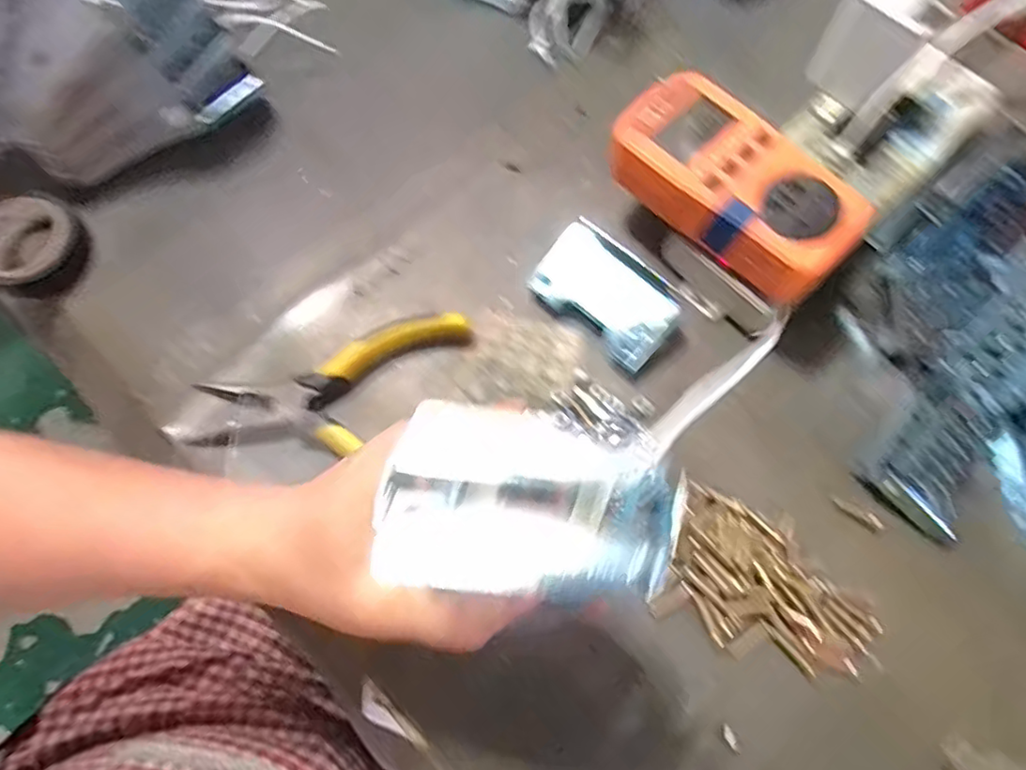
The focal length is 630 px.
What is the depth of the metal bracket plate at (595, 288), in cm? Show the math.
Opposite edges: (549, 247), (667, 345)
True size ≈ 8.8 cm
Apparent size = sqrt((667 - 549)^2 + (345 - 247)^2) = 153 px
Distance = focal length * true size / apparent size = 630 * 8.8 / 153 = 36.2 cm
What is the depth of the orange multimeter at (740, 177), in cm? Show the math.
Opposite edges: (628, 105), (837, 268)
True size ≈ 13.8 cm
Apparent size = sqrt((837 - 628)^2 + (268 - 105)^2) = 265 px
Distance = focal length * true size / apparent size = 630 * 13.8 / 265 = 32.8 cm
